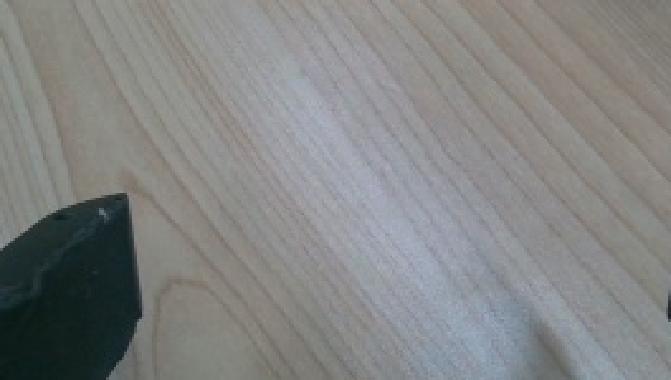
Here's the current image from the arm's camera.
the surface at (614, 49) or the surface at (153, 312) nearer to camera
surface at (153, 312)
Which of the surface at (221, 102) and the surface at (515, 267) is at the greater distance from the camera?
surface at (221, 102)
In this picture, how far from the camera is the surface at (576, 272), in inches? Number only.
5.1
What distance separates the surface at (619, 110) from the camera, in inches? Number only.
5.9
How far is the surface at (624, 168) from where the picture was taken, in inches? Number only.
5.6
